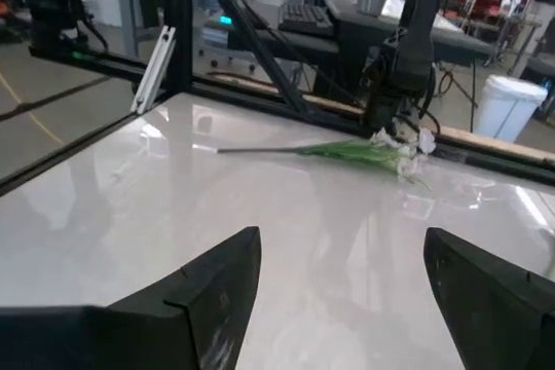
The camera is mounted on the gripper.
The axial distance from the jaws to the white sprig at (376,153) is 38 centimeters.
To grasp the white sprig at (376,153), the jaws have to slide right.
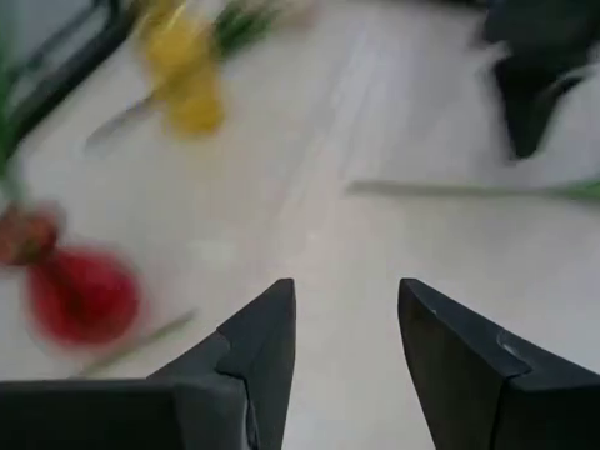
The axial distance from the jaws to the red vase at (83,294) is 13 centimeters.
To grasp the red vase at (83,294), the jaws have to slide left.
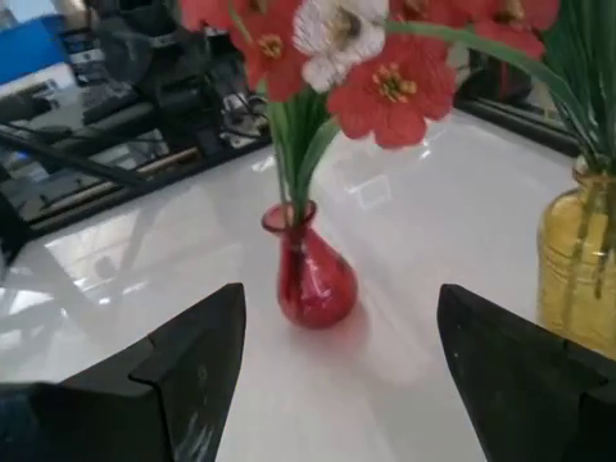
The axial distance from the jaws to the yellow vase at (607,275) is 10 centimeters.
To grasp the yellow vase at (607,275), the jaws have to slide right.
